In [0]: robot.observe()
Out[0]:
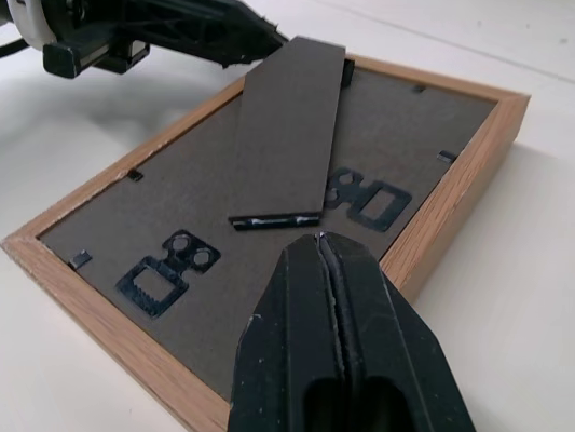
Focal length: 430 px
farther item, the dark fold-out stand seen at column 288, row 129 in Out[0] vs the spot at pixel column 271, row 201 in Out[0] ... The dark fold-out stand seen at column 288, row 129 in Out[0].
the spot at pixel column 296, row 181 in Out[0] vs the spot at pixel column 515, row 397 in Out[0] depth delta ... 26 mm.
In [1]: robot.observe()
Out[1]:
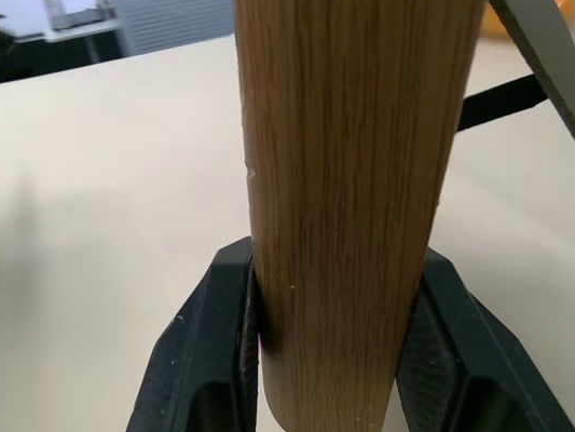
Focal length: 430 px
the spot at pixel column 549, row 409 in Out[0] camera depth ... 122 mm.
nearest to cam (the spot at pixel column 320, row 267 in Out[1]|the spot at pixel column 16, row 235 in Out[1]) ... The spot at pixel column 320, row 267 in Out[1].
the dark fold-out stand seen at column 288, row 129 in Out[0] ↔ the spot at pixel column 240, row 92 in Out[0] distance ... 47 mm.
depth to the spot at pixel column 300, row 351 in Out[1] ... 80 mm.
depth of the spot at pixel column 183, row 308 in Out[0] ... 123 mm.
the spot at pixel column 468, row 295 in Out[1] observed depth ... 68 mm.
